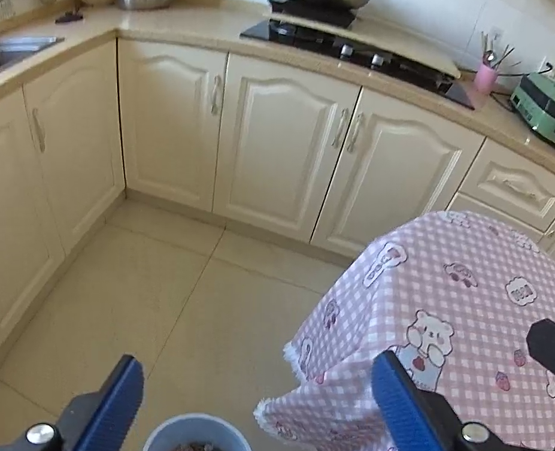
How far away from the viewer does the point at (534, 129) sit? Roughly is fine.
Roughly 102 centimetres.

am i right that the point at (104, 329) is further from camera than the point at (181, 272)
Nope

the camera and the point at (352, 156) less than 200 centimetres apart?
Yep

